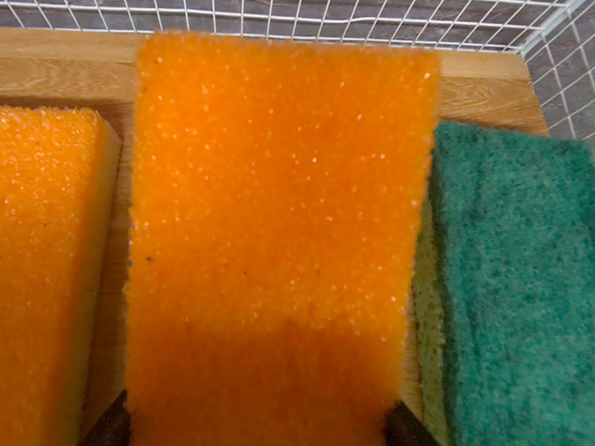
Q: Is `depth(the orange rectangular sponge at (285, 135)) - depth(the green sponge at (551, 414))` negative or positive?
[A] positive
[B] negative
A: B
Q: Assuming the lens faces north, is the orange rectangular sponge at (285, 135) east or west of the green sponge at (551, 414)?
[A] east
[B] west
A: B
Q: Which of the two gets the smaller horizontal pixel coordinate, the orange rectangular sponge at (285, 135) or the green sponge at (551, 414)?
[A] the orange rectangular sponge
[B] the green sponge
A: A
